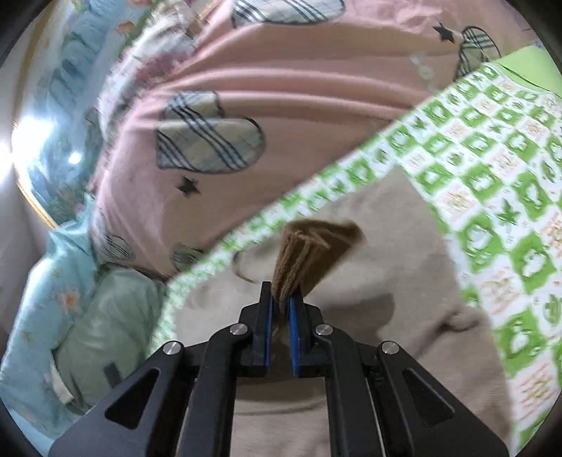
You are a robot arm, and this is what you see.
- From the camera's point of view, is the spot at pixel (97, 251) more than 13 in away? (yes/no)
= Yes
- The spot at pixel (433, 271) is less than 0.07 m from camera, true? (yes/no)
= No
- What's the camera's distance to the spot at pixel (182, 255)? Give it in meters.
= 0.51
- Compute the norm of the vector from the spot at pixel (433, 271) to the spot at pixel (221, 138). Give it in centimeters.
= 34
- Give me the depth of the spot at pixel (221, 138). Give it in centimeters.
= 33
